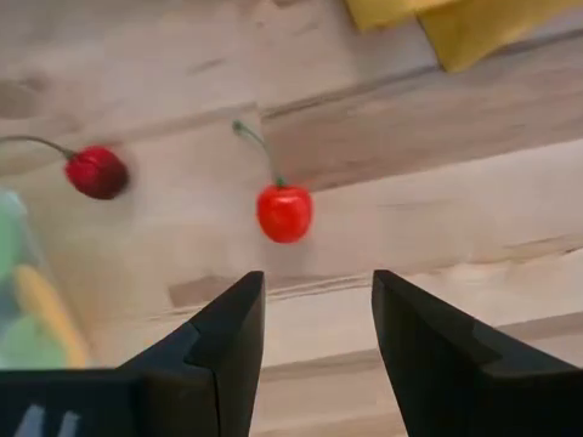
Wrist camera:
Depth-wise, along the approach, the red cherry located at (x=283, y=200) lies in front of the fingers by 2.2 in.
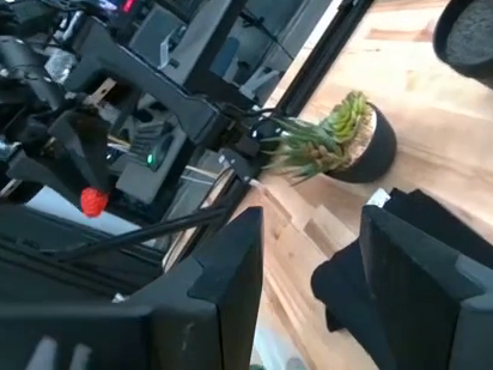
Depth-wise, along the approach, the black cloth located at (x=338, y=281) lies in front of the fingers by 9.4 in.
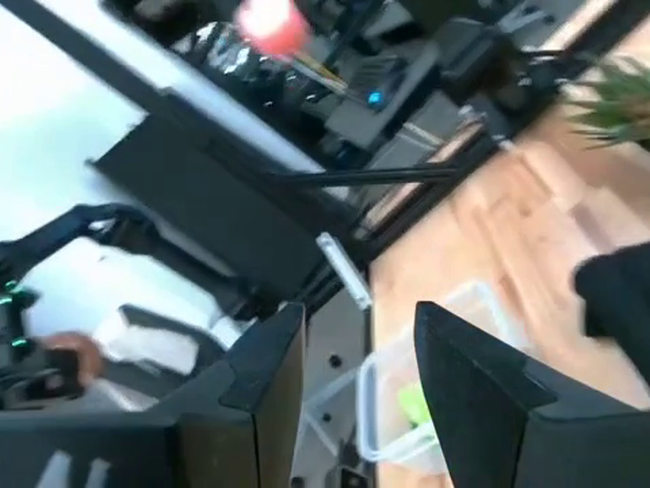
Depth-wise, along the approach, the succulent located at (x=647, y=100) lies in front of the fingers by 10.9 in.
